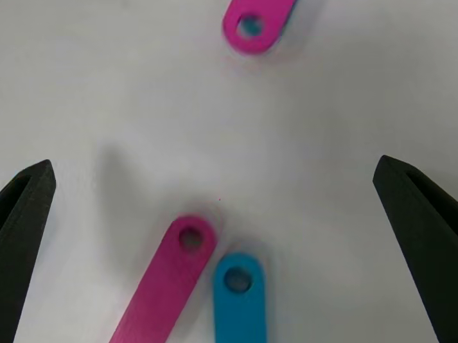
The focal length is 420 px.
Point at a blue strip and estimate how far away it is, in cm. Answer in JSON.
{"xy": [240, 327], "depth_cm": 14.3}
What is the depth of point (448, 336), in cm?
9.1
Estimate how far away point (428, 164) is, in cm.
14.5
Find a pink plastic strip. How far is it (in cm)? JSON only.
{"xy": [180, 257], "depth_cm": 14.7}
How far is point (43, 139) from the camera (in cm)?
16.4
